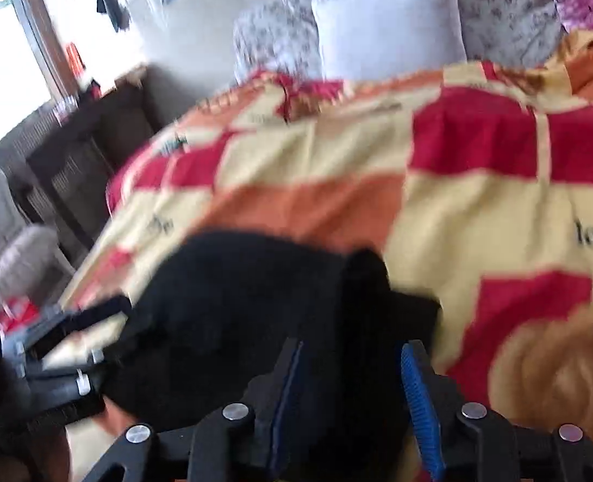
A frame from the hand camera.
As far as I can tell, the spot at (305,71) is 0.91 metres from the camera.
From the viewpoint of this photo, the spot at (178,160) is 0.49 metres away.
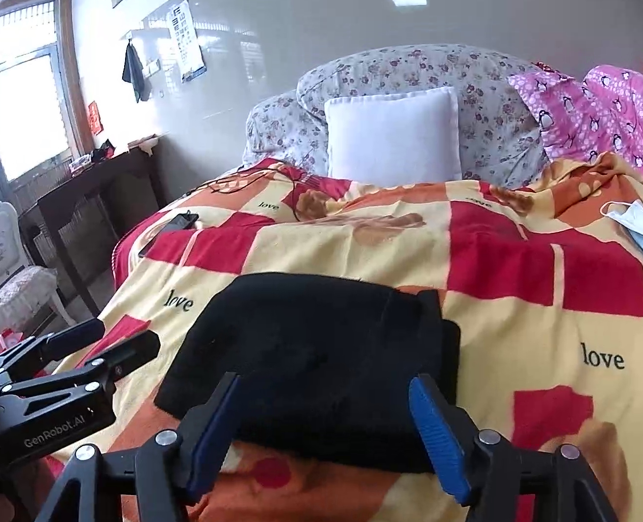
As far as I can tell, the spot at (578,269) is 0.23 metres from the camera.
From the viewpoint of this photo, the spot at (267,150) is 1.08 metres away.
